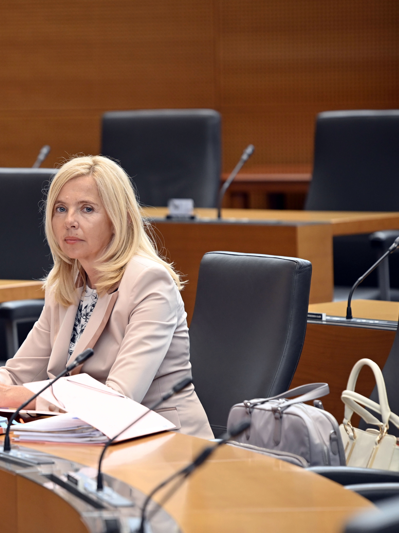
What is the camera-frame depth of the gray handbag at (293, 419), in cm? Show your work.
Edge pixels: (227, 425), (338, 425)
Actual size parallel to the image plane ≈ 24.1 cm
Apparent size = 338 - 227 = 111 px
Focal length ≈ 4440 px
Depth = focal length · actual size / apparent size = 4440 · 24.1 / 111 = 964.0 cm
